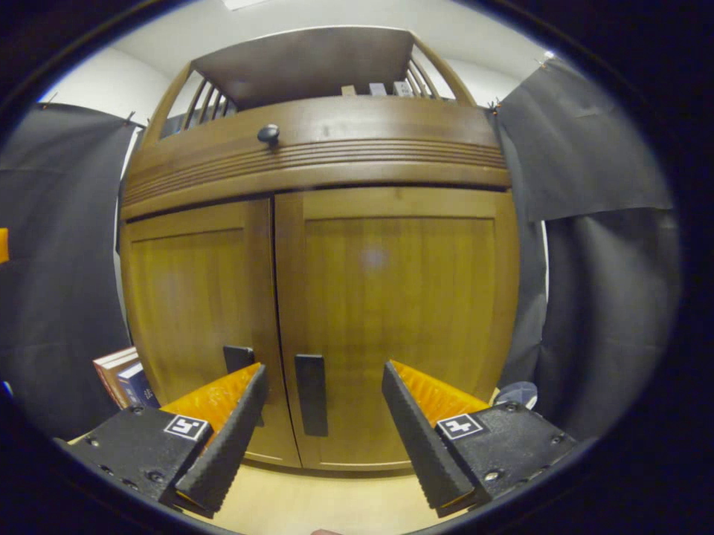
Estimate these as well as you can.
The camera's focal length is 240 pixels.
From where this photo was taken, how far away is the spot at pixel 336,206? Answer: approx. 9.1 inches
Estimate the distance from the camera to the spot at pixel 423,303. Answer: approx. 9.4 inches
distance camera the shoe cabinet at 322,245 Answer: approx. 9.3 inches
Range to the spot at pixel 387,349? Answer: approx. 9.6 inches
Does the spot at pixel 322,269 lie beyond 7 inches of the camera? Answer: yes
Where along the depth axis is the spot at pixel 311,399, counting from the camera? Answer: approx. 9.5 inches
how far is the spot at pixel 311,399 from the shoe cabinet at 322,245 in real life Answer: approx. 8.1 inches
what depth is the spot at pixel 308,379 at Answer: approx. 9.4 inches
